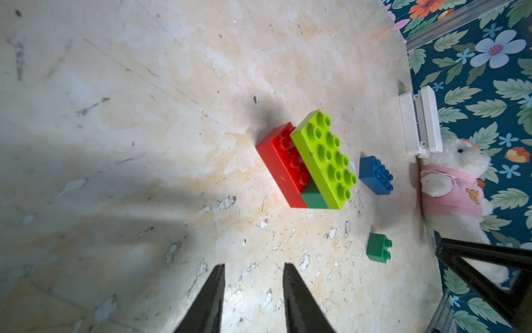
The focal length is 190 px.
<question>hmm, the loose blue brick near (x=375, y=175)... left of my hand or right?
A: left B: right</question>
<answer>B</answer>
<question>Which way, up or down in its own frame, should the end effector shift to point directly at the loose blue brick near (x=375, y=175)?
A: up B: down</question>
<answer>B</answer>
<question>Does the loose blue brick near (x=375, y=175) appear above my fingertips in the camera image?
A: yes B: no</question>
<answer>A</answer>
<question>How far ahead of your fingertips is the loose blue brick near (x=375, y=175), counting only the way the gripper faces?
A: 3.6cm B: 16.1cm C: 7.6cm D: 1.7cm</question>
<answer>B</answer>
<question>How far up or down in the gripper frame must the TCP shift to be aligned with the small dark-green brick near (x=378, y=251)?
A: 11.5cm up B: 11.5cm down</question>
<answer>B</answer>
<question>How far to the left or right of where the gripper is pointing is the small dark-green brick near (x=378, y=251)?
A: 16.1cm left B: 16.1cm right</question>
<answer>B</answer>
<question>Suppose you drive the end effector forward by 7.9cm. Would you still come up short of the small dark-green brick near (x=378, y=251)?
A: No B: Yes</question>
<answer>B</answer>
